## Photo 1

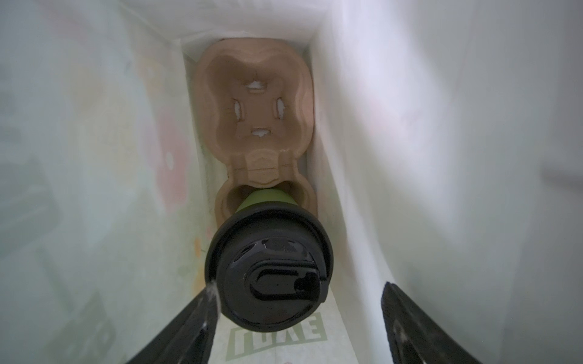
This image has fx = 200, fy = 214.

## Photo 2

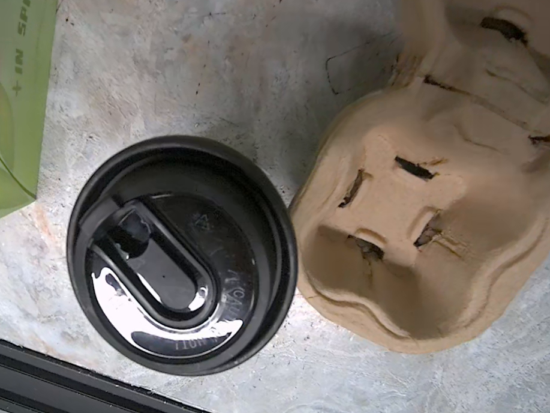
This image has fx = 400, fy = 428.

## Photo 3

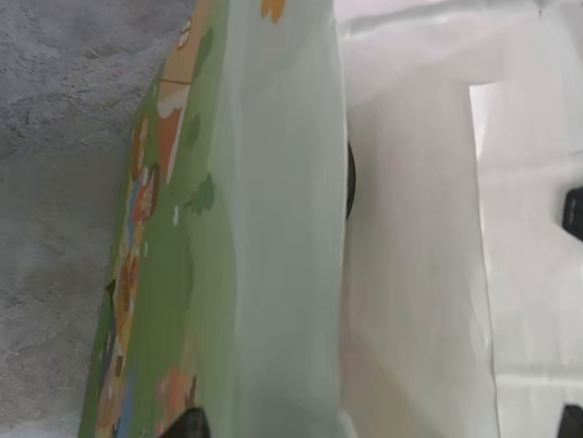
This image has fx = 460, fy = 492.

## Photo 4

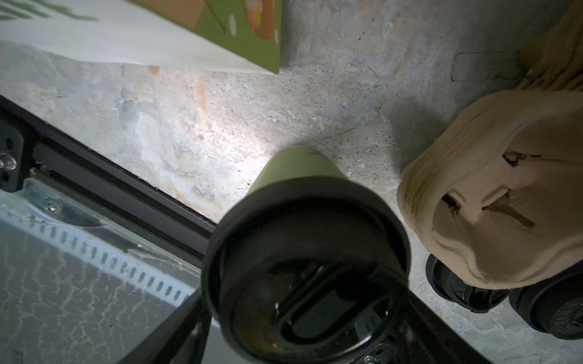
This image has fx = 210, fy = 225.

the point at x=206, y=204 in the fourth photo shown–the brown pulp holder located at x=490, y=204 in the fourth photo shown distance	24.7cm.
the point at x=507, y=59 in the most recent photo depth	14.6cm.
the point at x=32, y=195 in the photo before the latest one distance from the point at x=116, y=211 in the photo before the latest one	4.5cm.
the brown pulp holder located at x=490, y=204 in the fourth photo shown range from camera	15.5cm.
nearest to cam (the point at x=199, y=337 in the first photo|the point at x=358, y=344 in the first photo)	The point at x=199, y=337 in the first photo.
